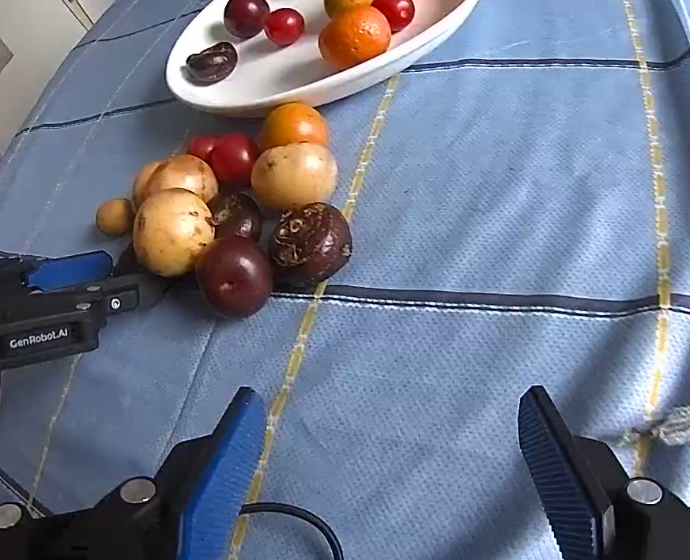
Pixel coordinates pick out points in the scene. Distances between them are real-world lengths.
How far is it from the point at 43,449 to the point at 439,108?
1.054 ft

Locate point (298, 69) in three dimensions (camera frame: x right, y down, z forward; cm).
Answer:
(-3.5, -14.9, 32.2)

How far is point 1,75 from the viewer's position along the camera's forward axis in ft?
3.589

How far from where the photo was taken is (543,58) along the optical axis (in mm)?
261

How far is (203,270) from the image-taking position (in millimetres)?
224

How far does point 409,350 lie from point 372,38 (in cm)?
18.4

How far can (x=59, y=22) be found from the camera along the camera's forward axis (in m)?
1.231

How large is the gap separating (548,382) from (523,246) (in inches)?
2.53

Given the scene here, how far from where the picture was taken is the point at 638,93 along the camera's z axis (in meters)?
0.224

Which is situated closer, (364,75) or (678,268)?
(678,268)

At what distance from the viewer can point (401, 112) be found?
27.5 centimetres

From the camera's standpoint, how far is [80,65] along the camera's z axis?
0.531 meters

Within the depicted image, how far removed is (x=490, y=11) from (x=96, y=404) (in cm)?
36.6

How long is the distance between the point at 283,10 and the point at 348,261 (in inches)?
8.66

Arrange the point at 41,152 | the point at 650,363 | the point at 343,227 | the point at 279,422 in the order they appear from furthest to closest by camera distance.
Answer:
the point at 41,152
the point at 343,227
the point at 279,422
the point at 650,363

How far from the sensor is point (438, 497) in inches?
6.69

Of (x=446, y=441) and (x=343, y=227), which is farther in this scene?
(x=343, y=227)

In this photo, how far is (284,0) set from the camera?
39.3 centimetres

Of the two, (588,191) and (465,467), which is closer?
(465,467)

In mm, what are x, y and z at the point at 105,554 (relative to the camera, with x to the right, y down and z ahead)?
(-39, 43, 62)

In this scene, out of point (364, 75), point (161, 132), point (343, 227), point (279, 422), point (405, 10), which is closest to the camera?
point (279, 422)

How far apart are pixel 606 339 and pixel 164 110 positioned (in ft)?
1.229

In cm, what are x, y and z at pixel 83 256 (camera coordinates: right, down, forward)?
(-16.8, -1.4, 28.0)
